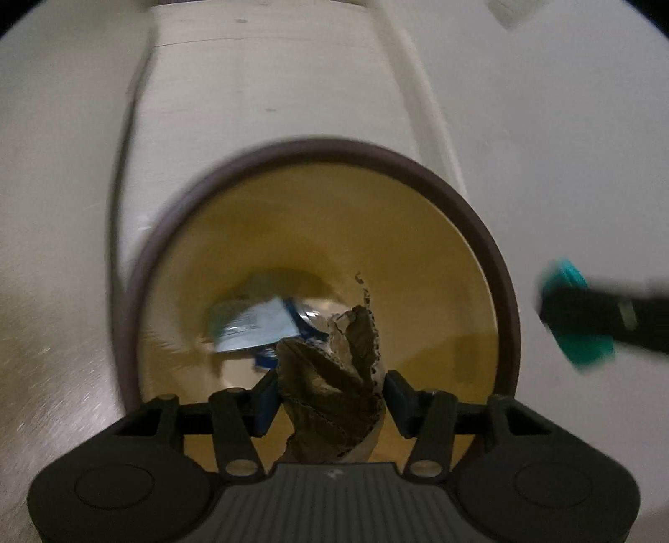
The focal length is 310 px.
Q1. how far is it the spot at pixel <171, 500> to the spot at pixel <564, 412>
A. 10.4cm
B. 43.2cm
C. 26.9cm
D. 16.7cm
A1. B

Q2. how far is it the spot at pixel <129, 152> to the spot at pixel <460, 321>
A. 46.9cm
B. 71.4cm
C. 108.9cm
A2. A

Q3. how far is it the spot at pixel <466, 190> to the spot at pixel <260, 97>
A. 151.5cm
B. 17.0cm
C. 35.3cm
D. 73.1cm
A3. C

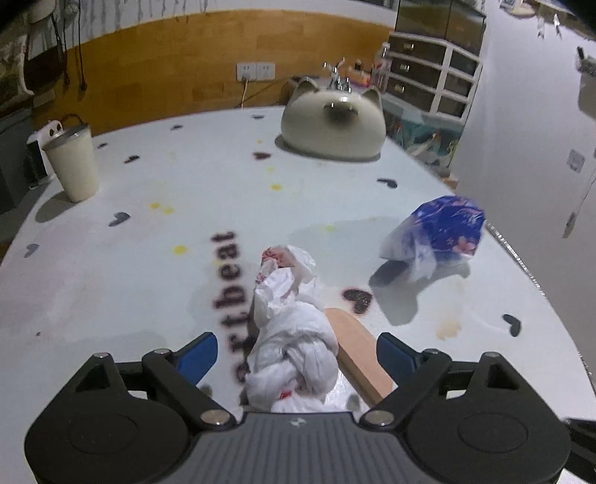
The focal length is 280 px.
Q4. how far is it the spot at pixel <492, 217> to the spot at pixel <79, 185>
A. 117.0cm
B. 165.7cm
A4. A

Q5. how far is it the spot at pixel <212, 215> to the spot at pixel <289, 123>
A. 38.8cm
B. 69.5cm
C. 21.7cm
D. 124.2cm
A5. C

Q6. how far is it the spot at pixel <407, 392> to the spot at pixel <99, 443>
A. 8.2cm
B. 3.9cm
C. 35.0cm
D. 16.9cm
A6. A

